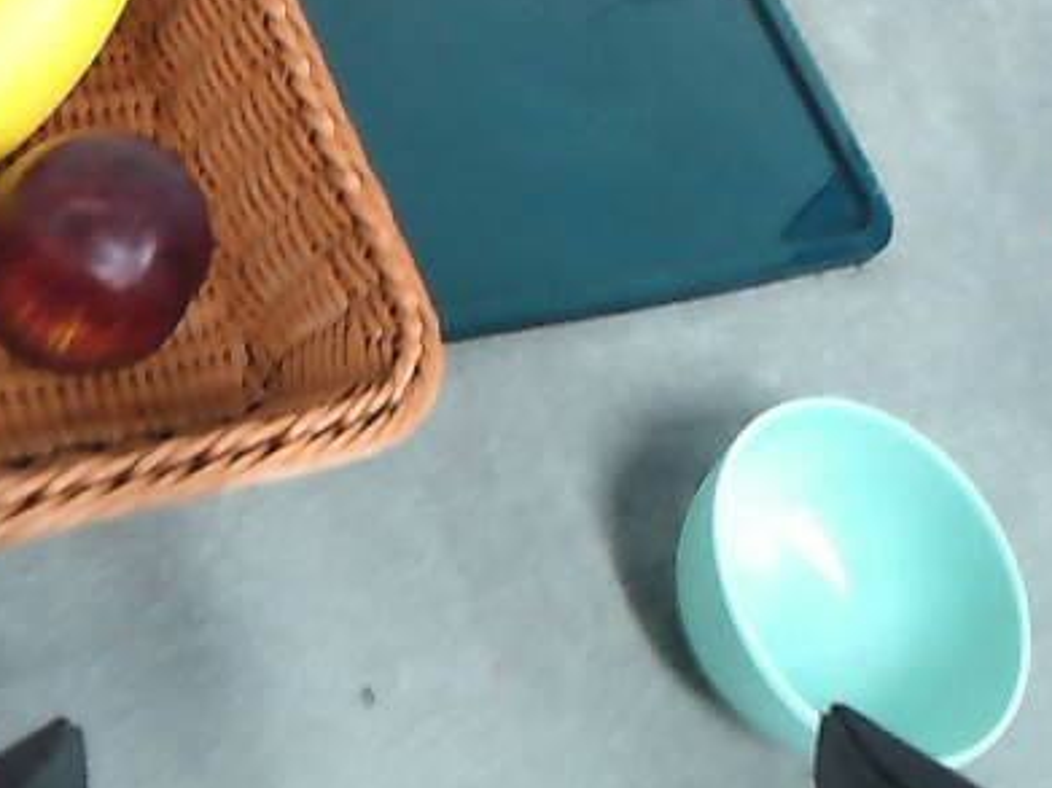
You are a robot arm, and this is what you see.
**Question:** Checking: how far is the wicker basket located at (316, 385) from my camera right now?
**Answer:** 35.1 cm

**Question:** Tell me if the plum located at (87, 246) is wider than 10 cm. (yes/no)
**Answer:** No

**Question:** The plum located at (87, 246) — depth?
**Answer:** 30.2 cm

